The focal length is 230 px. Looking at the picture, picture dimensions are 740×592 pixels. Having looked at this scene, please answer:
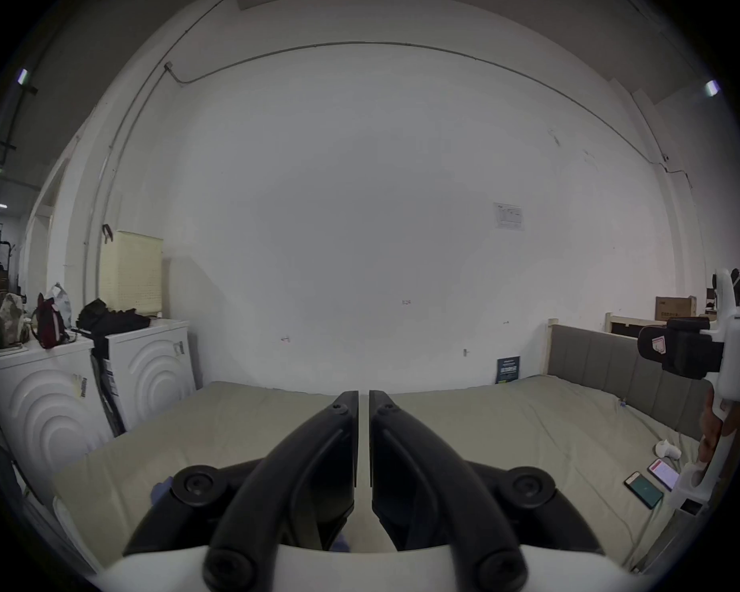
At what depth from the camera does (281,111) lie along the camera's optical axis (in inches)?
43.43

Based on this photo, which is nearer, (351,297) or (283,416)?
(283,416)

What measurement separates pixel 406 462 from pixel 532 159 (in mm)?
1856

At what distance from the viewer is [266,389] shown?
3.422ft

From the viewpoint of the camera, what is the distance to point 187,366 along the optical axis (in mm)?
968

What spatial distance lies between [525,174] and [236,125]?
2.00 metres

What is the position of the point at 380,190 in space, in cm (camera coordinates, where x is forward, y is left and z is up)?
(114.1, -5.9, 57.2)

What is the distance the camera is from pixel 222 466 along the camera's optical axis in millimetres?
436

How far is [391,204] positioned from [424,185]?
22.9 centimetres

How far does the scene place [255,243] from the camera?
1128 millimetres

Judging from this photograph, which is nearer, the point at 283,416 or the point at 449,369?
the point at 283,416

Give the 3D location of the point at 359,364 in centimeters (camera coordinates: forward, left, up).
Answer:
(114.8, 5.4, -35.8)

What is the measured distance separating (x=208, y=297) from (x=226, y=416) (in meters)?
0.74

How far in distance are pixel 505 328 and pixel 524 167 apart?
1.08 m

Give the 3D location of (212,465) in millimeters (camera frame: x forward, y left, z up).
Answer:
(426, 454, -495)

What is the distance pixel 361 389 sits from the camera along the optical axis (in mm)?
1147

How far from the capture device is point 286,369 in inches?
44.88

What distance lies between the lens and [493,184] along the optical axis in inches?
45.16

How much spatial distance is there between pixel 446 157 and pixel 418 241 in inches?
22.72

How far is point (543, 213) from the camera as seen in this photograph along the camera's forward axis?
1.15m
